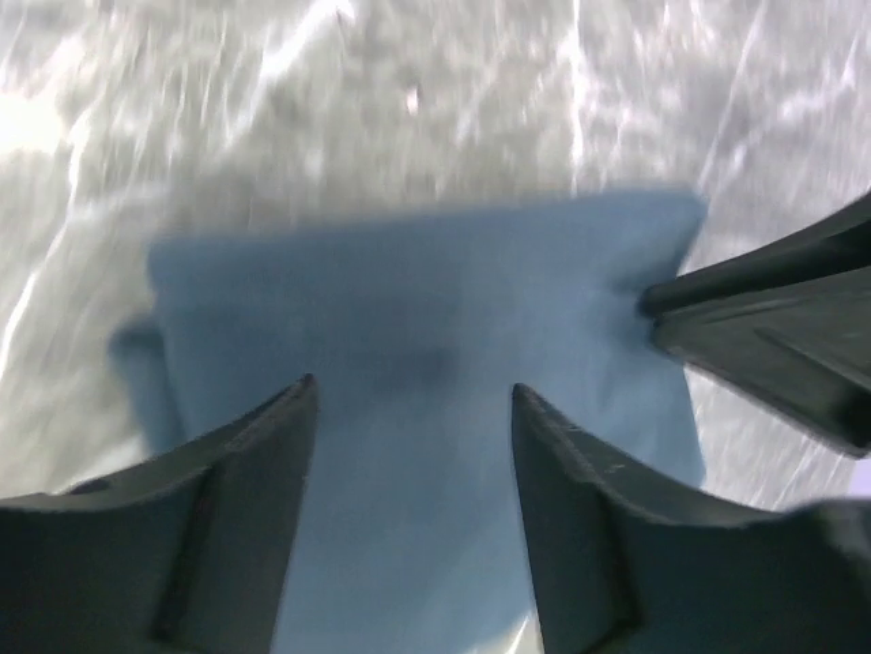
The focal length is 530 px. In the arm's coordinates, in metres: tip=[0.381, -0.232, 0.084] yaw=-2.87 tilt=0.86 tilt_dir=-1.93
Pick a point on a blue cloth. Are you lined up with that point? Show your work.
Blue cloth: at (415, 316)
Spot straight below the gripper: (330, 349)
Offset right in the picture ≈ 0.036 m
Offset up in the picture ≈ 0.010 m
Picture right, in the arm's axes = (cos(yaw), sin(yaw)) = (cos(-2.87), sin(-2.87)) = (-0.963, -0.268)
Picture up, in the arm's axes = (-sin(yaw), cos(yaw)) = (0.268, -0.963)
Move = offset right * picture right + offset up * picture up = 0.036 * (-0.963, -0.268) + 0.010 * (0.268, -0.963) = (-0.032, -0.019) m
Target = tip + move = (0.381, -0.232) + (-0.032, -0.019) = (0.349, -0.251) m
Distance to move = sqrt((-0.032)^2 + (-0.019)^2) = 0.037 m
Lined up (within 0.02 m)? 0.037 >= 0.02, so no
